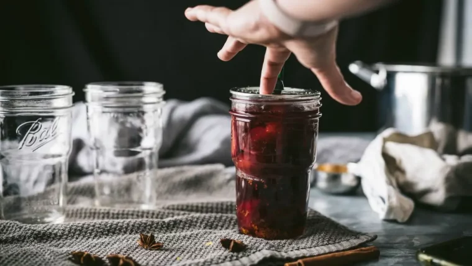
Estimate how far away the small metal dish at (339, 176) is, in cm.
100.6
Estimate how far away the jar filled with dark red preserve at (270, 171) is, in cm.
71.1
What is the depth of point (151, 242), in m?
0.69
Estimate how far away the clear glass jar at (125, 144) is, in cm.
93.7
